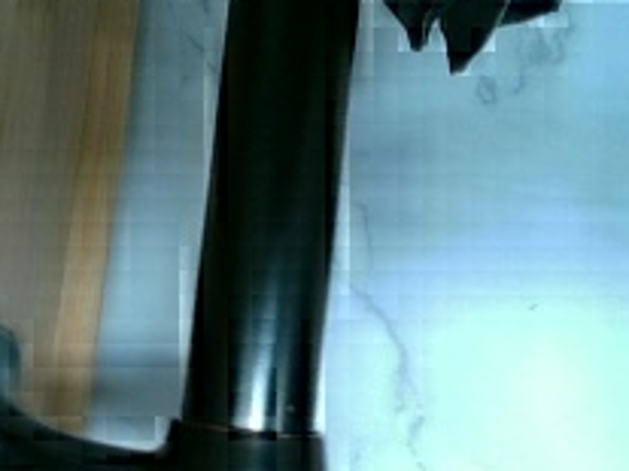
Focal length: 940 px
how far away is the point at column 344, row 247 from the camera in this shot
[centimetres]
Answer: Close to 23.7 cm.
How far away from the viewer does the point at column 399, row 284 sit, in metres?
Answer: Maybe 0.237 m.
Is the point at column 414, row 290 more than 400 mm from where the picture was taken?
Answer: Nope
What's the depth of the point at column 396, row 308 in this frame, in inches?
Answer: Its depth is about 9.3 in.
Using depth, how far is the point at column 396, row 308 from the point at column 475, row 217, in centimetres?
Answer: Estimated: 3.0 cm.
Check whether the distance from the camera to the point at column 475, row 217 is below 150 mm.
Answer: Nope
